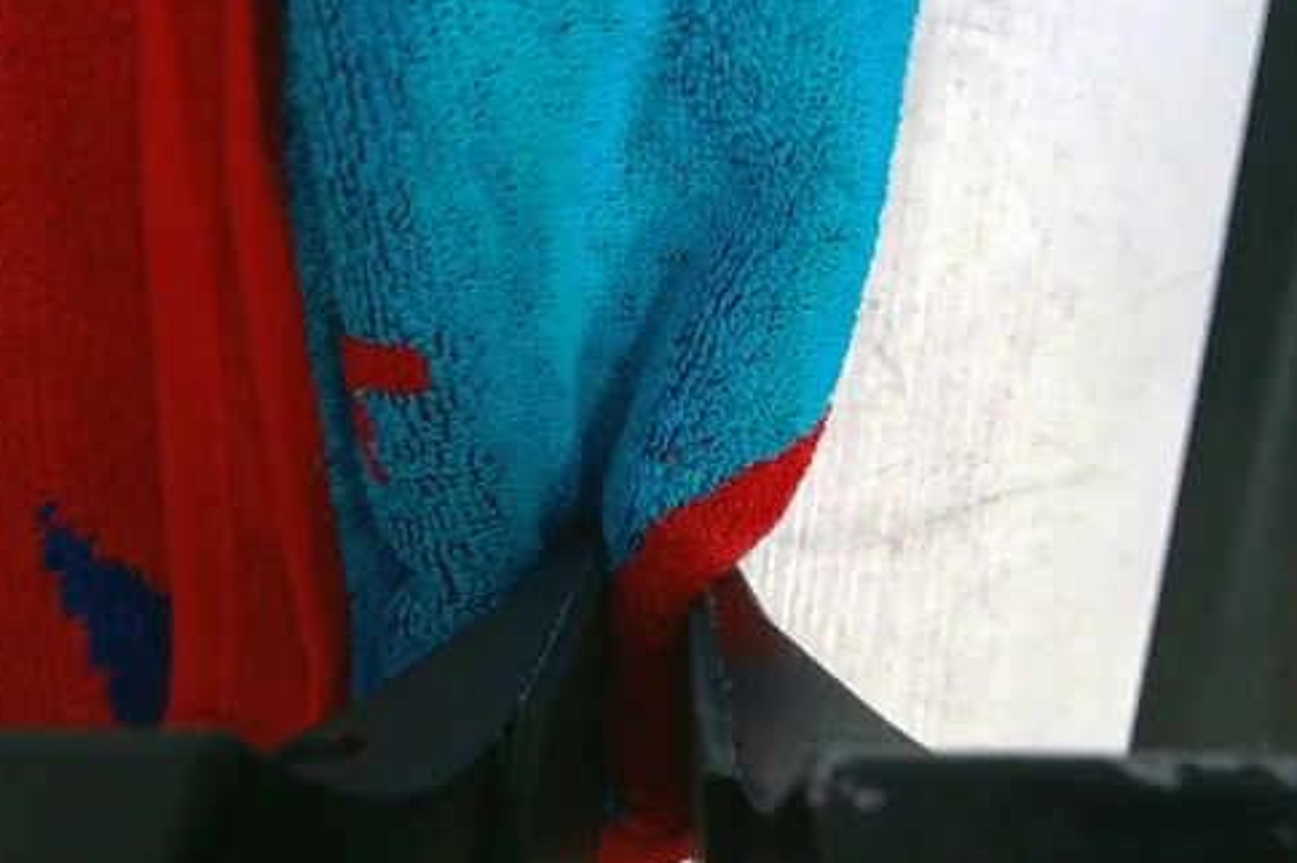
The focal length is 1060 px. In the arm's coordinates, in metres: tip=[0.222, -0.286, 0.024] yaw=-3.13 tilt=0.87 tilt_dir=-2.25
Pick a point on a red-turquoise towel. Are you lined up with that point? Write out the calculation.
Red-turquoise towel: pixel (582, 180)
Where the gripper would land if lowered straight down: (596, 526)
Gap right in the image ≈ -0.018 m
Gap up in the image ≈ 0.052 m
Image right, in the arm's axes = (cos(yaw), sin(yaw)) = (cos(-3.13), sin(-3.13)) = (-1.000, -0.012)
Image up, in the arm's axes = (-sin(yaw), cos(yaw)) = (0.012, -1.000)
Move = gap right × image right + gap up × image up = -0.018 × (-1.000, -0.012) + 0.052 × (0.012, -1.000) = (0.019, -0.052) m
Goal = tip + move = (0.222, -0.286) + (0.019, -0.052) = (0.241, -0.338) m
Length of the move = √(0.019² + (-0.052)²) = 0.055 m
Lined up (within 0.02 m)? 0.055 ≥ 0.02, so no
